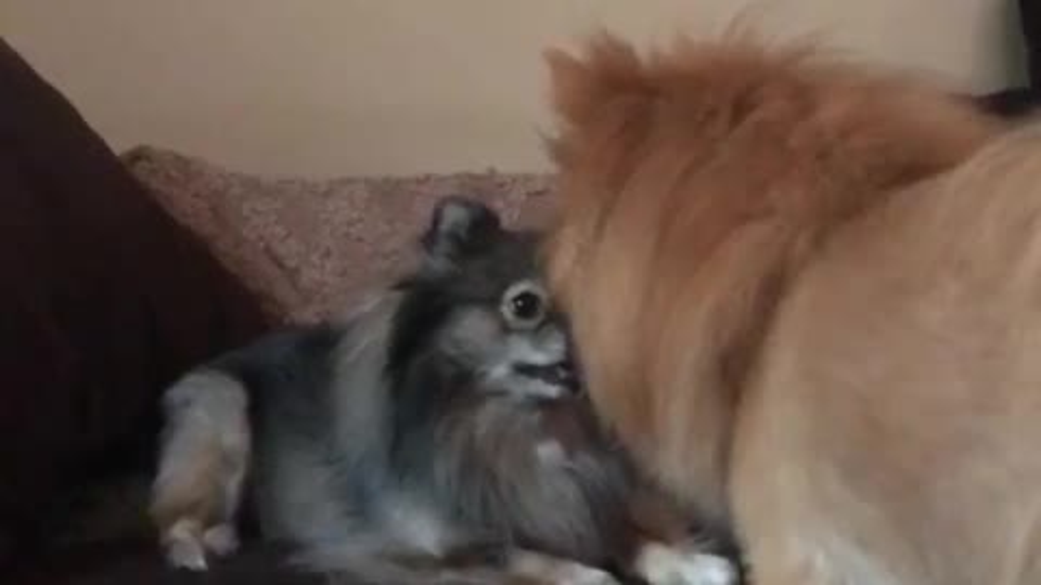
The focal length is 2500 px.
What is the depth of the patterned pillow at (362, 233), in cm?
163.1
